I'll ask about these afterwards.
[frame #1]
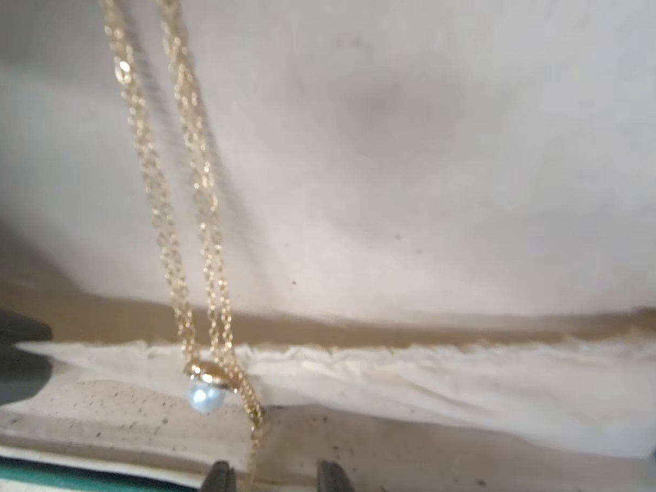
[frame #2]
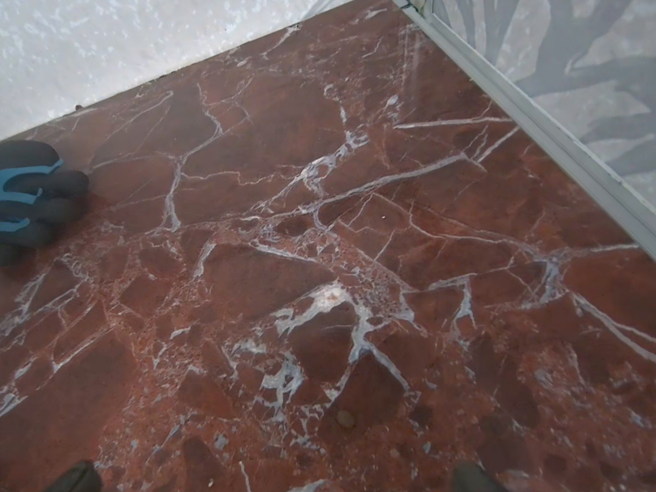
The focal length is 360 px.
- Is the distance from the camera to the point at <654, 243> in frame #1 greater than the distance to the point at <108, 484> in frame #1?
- no
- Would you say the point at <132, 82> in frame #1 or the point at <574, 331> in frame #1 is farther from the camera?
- the point at <574, 331> in frame #1
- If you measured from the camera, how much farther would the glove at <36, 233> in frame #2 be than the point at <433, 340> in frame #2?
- 5.3 centimeters
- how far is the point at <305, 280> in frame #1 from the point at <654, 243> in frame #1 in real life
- 6.8 centimeters
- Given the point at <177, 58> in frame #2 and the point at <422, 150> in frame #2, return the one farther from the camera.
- the point at <177, 58> in frame #2
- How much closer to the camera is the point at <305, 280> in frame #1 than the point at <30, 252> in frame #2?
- 19.6 centimeters
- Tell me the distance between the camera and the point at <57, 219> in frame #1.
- 8.4 centimeters
